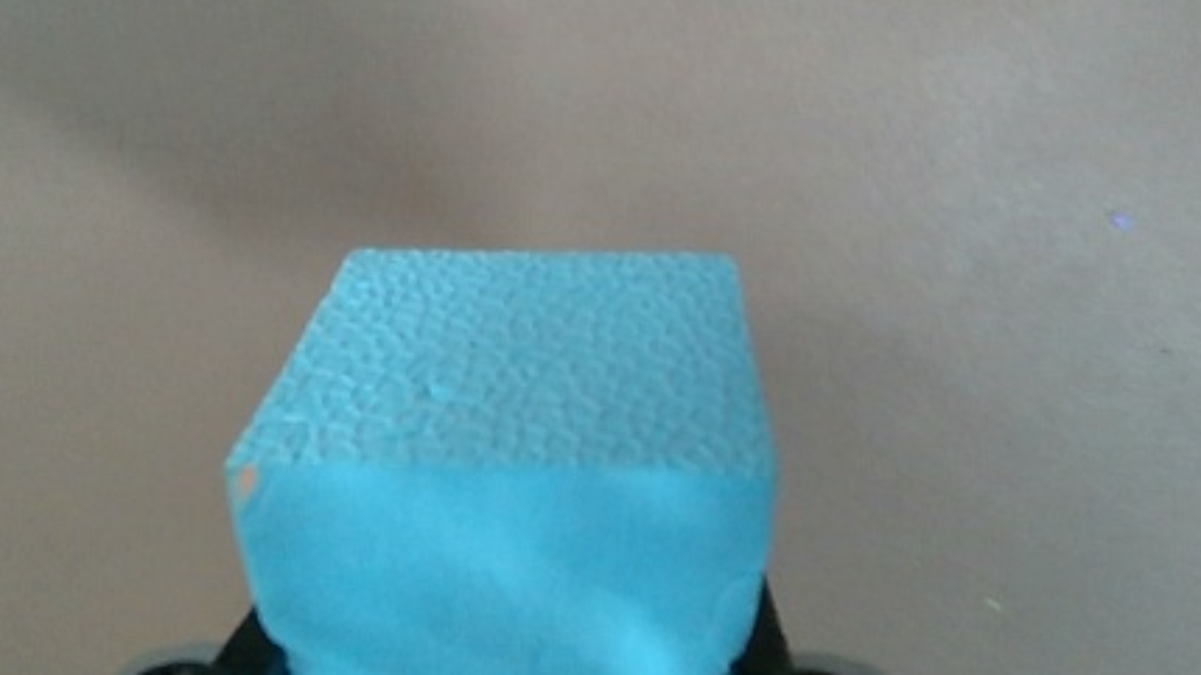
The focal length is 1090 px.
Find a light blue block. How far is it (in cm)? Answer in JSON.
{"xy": [508, 471], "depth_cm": 11.4}
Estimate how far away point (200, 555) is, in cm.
30.7
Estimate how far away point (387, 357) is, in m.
0.135
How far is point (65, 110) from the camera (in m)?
0.275
